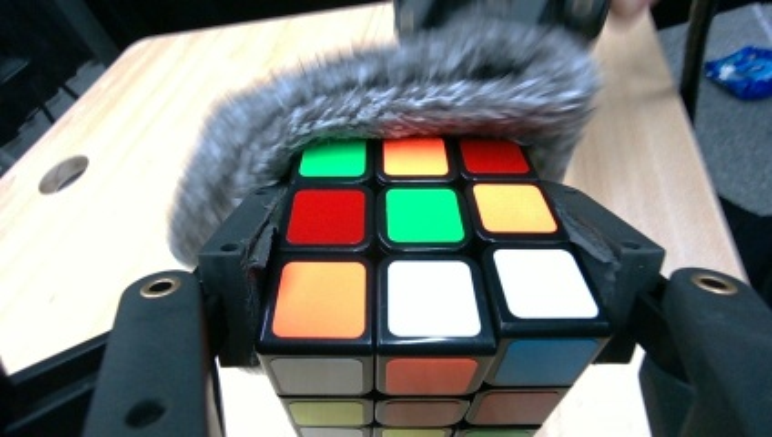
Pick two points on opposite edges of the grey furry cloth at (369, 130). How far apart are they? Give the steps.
Physical size: about 12.2 cm
Edge pixels: (185, 172), (595, 79)
Size in the image = sqrt((595 - 185)^2 + (172 - 79)^2) = 420 px
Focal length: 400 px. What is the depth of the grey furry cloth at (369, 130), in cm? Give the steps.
Distance = focal length * physical size / size in the image = 400 * 12.2 / 420 = 11.6 cm
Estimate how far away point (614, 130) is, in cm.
25.9
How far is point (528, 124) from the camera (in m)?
0.105
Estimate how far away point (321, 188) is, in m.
0.094
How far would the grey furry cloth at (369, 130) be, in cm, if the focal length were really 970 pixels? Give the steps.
Distance = focal length * physical size / size in the image = 970 * 12.2 / 420 = 28.2 cm
